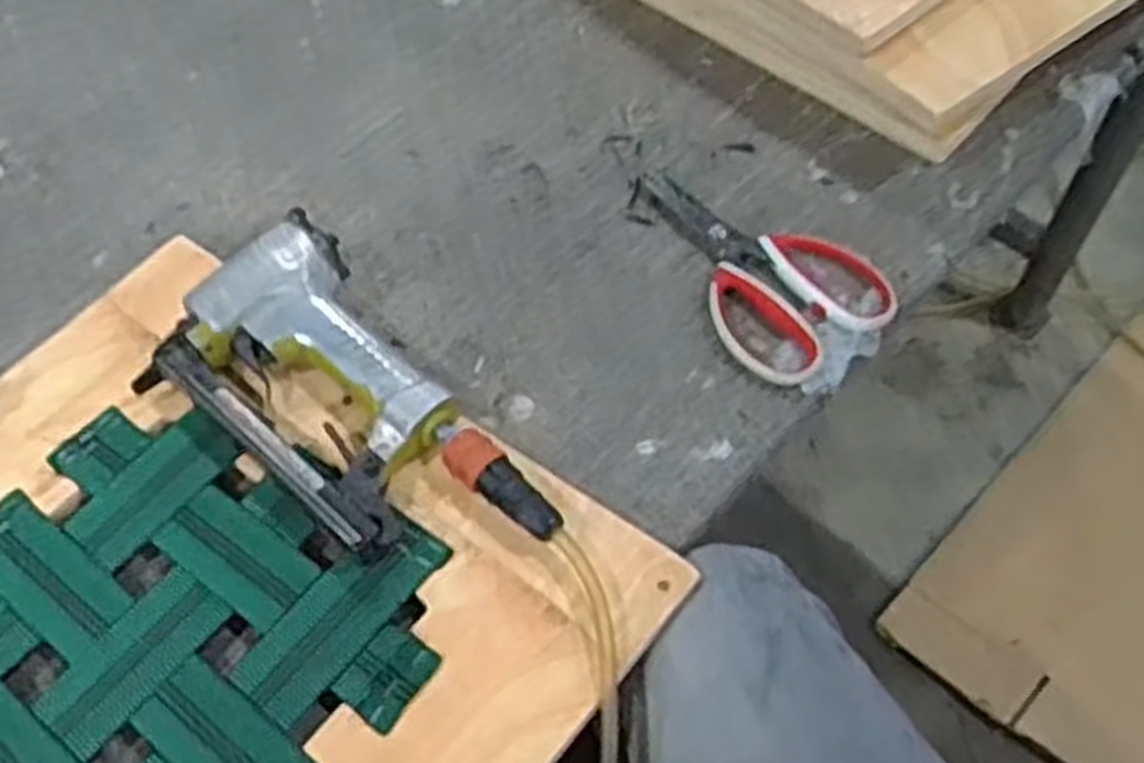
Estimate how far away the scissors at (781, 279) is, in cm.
70.6
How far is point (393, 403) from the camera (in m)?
0.600
